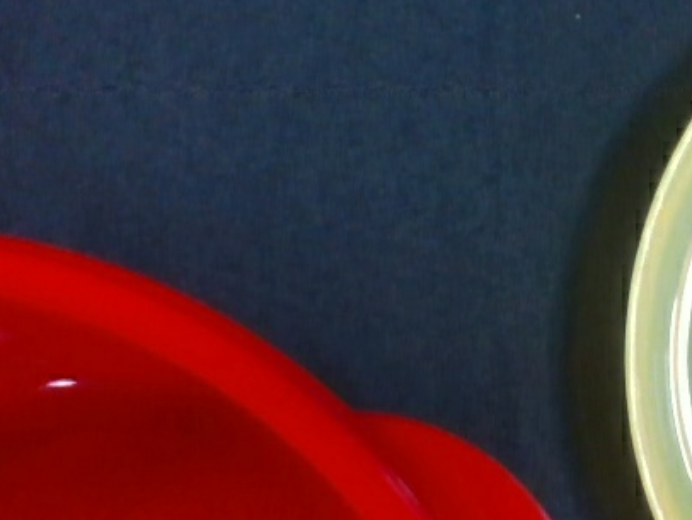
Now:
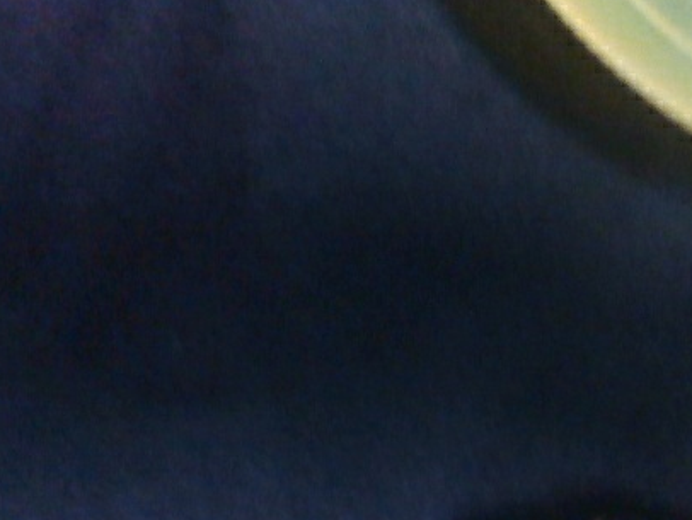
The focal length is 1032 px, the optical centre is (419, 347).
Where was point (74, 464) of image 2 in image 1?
out of view
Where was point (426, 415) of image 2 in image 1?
out of view
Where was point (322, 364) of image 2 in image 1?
out of view
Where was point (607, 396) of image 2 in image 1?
out of view
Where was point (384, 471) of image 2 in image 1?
out of view
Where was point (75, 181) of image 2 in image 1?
out of view
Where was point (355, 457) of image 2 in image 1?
out of view
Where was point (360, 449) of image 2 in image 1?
out of view
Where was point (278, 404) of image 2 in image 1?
out of view
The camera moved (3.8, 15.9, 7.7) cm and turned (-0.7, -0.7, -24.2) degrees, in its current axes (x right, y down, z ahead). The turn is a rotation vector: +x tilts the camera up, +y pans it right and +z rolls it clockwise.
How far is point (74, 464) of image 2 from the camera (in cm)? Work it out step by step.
Match in image 1: out of view, so can't triangulate
Depth by eye ≈ 14.9 cm
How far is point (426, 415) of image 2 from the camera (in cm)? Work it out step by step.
Match in image 1: out of view, so can't triangulate
Depth by eye ≈ 14.8 cm
